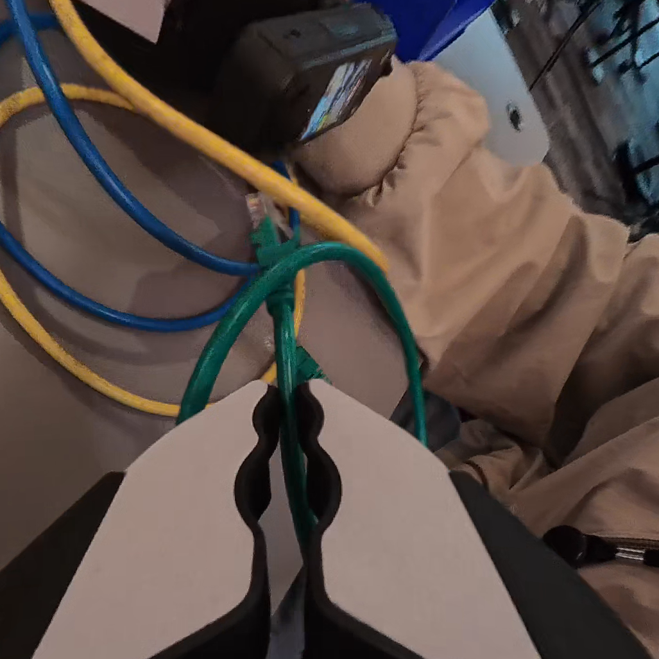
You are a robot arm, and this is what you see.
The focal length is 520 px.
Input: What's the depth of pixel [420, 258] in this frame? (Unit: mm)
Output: Roughly 360 millimetres.
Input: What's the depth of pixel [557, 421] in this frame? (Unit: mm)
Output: Roughly 489 millimetres.
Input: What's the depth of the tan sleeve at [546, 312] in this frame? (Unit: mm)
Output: Roughly 444 millimetres.
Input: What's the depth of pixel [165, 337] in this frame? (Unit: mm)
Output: Roughly 257 millimetres.
